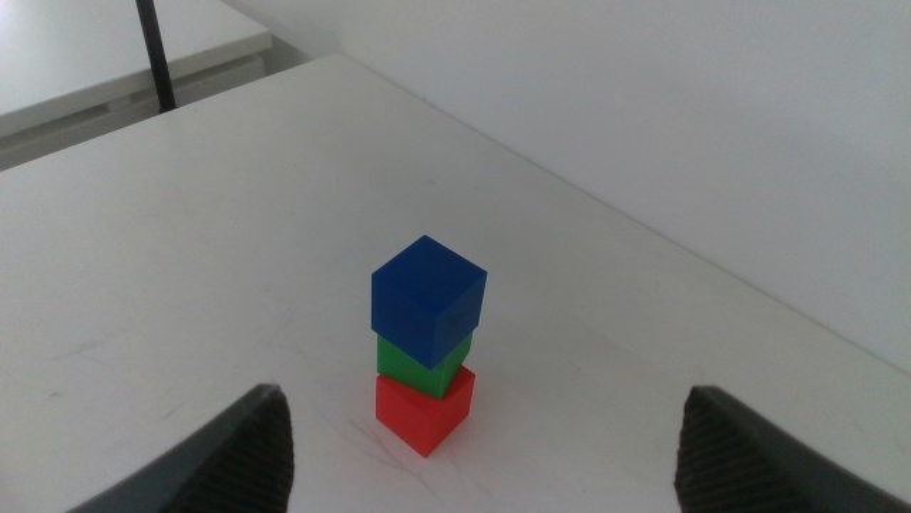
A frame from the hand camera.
fingertip closer (the red cube at pixel <422, 418> or the blue cube at pixel <429, 284>) ... blue cube
side shift to align with the green cube at pixel <396, 365> (centimetres) ... left: 4.8
forward end effector travel left to the green cube at pixel <396, 365> (centimetres) ... 27.7
